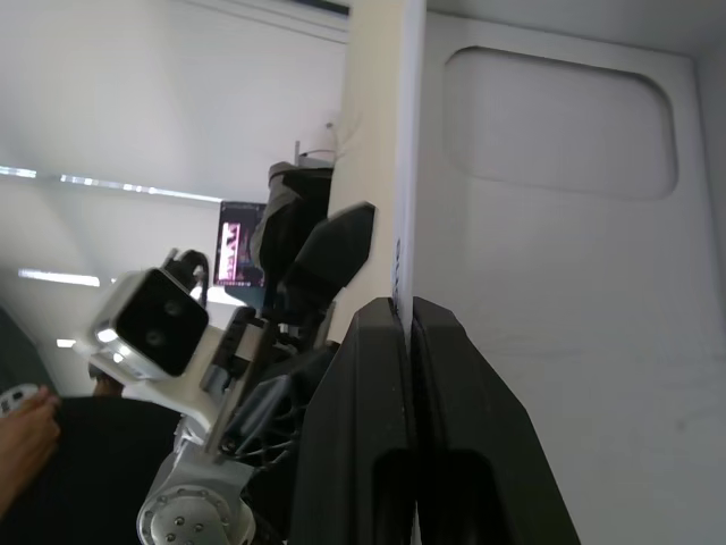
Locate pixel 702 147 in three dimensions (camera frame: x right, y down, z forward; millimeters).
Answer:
(171, -62, 219)

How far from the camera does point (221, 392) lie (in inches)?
8.35

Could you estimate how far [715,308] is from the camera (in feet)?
0.655

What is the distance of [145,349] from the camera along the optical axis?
0.191 m

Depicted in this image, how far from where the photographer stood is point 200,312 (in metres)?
0.215

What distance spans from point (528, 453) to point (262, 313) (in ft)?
0.578

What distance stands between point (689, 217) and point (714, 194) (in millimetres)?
14

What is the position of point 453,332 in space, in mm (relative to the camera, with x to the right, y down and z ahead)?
(17, 10, 77)

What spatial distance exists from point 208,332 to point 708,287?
236mm

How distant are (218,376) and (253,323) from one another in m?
0.030

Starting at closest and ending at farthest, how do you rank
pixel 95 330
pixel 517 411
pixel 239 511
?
pixel 517 411 → pixel 95 330 → pixel 239 511

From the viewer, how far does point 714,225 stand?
0.203m

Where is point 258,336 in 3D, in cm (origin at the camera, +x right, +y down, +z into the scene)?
(-4.7, 3.1, 21.2)

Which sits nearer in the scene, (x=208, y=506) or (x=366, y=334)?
(x=366, y=334)

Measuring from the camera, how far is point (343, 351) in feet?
0.243

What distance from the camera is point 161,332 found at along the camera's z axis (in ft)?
0.654

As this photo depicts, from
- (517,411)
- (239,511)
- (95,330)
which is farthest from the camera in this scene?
(239,511)

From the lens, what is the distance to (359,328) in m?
0.075

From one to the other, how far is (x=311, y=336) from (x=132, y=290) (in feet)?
0.276

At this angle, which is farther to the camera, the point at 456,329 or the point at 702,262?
the point at 702,262

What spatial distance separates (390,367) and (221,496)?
0.233m

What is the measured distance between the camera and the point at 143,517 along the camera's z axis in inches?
9.77

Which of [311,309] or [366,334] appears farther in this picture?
[311,309]
